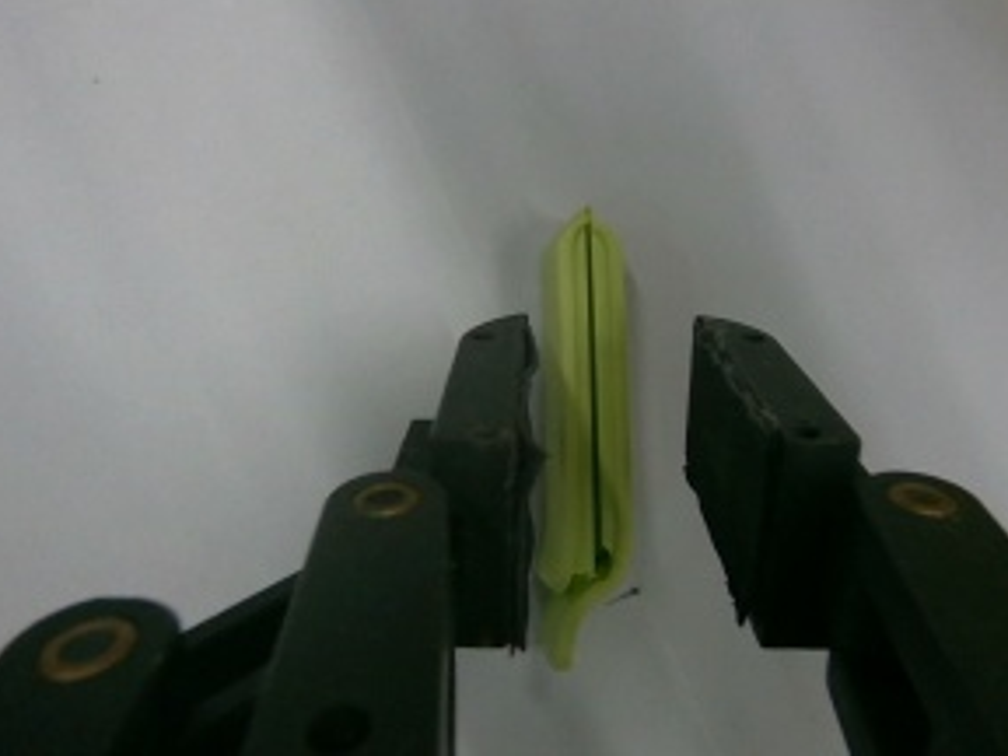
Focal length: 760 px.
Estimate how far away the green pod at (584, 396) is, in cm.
11.6
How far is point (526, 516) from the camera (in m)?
0.09
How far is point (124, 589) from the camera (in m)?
0.11
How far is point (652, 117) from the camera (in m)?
0.13
